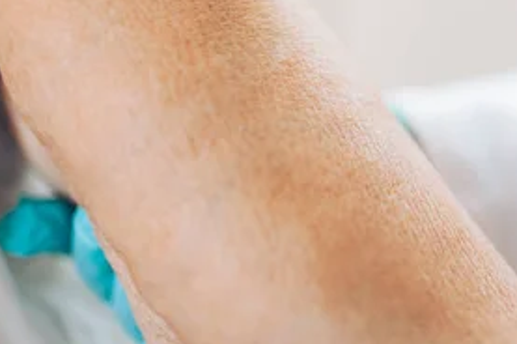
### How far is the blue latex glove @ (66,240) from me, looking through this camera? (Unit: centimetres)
The camera is 36.7 cm from the blue latex glove @ (66,240).

